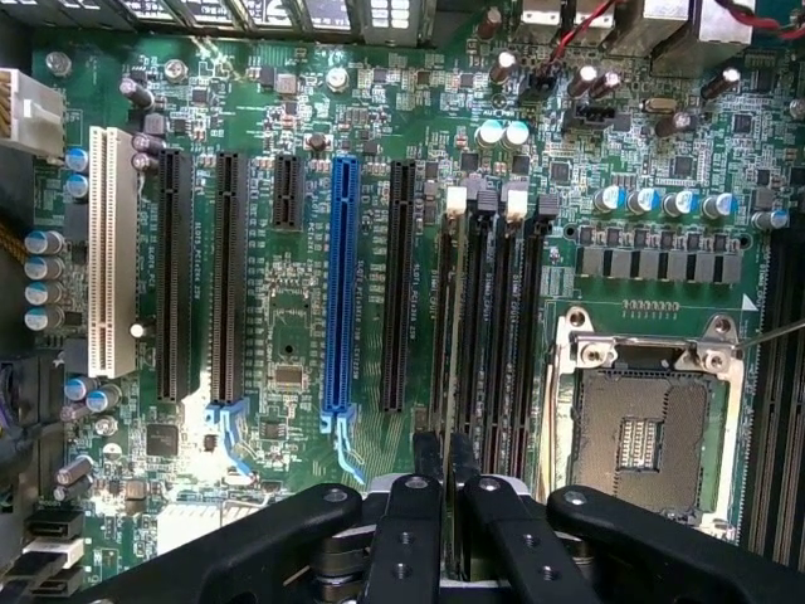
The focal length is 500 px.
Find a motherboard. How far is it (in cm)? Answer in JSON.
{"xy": [291, 327], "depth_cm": 18.4}
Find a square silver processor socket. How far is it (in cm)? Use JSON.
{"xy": [642, 434], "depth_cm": 18.8}
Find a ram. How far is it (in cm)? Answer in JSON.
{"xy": [453, 330], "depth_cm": 16.9}
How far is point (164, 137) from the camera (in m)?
0.177
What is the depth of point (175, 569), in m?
0.077
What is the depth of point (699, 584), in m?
0.078
